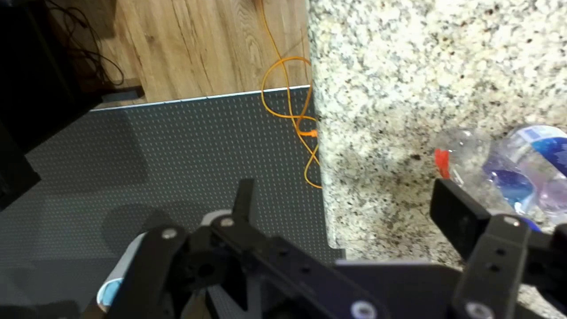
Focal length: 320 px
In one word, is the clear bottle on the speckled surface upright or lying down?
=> Lying
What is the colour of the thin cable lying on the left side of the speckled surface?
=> Orange
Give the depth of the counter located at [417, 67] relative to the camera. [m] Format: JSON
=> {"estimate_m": 0.39}
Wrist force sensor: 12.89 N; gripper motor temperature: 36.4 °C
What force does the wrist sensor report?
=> The wrist sensor reports a force of 12.89 N.
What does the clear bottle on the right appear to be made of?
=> Clear plastic
